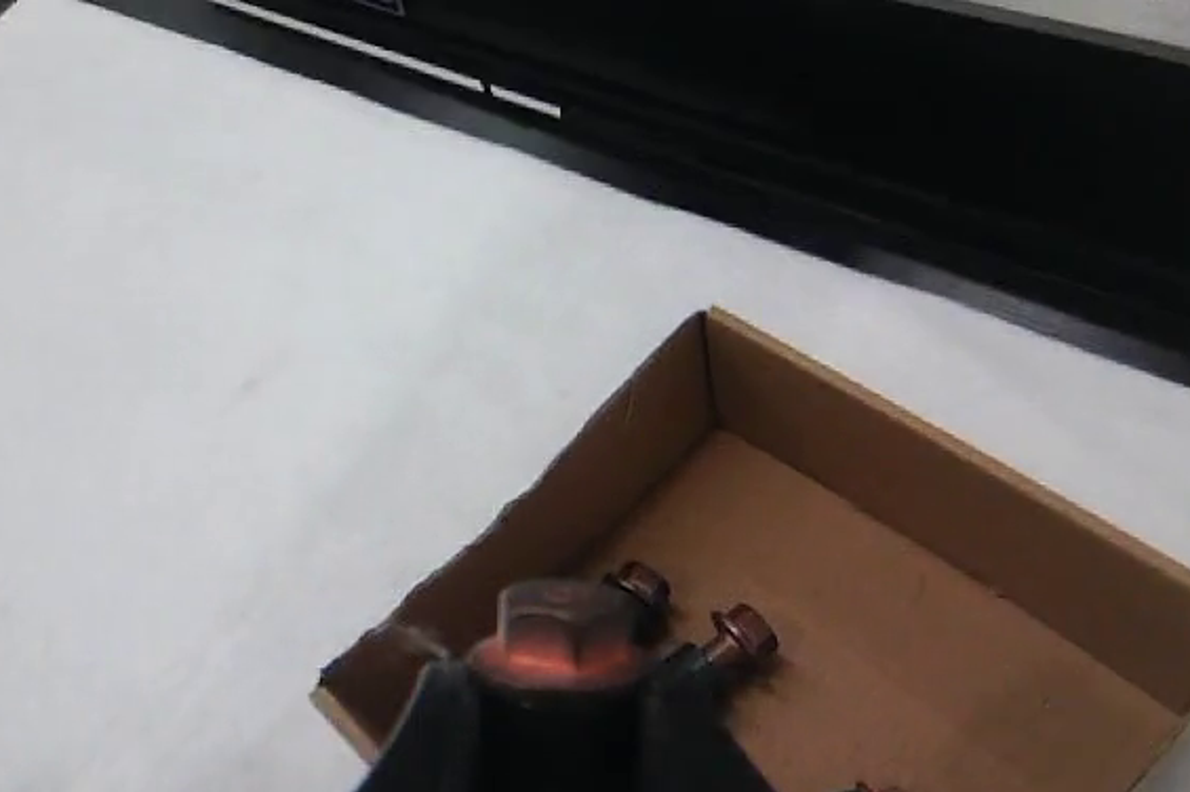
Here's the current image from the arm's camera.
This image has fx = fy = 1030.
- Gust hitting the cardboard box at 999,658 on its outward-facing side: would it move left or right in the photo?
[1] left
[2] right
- 1
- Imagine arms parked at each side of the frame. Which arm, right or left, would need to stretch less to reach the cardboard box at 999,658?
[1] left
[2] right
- 2
